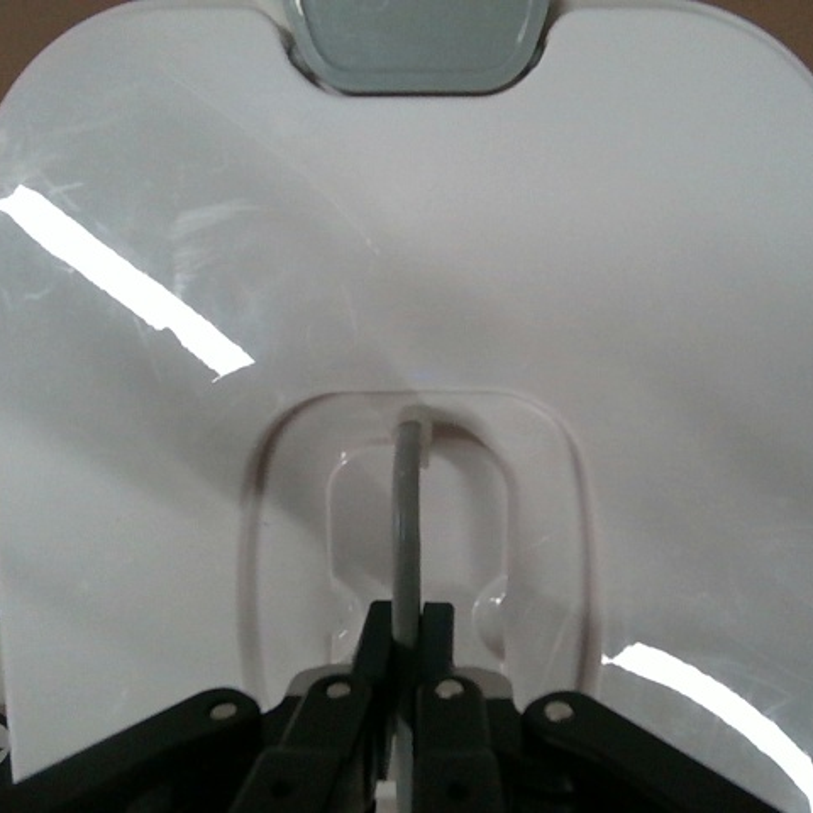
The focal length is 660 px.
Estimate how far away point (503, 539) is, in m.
0.18
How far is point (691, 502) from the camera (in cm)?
17.6
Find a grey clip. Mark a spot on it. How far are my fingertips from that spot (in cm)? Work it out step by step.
Where the fingertips would meet: at (409, 662), depth ≈ 16.4 cm
Grey clip: at (365, 46), depth ≈ 15.7 cm
Forward = object depth − fingertip depth = 15.7 − 16.4 = -0.7 cm
Right of the fingertips ≈ -1.0 cm
Down from the fingertips ≈ -15.1 cm
Straight-line distance = √(forward² + right² + down²) = √((-0.7)² + (-1.0)² + (-15.1)²) = 15.1 cm
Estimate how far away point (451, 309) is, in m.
0.17
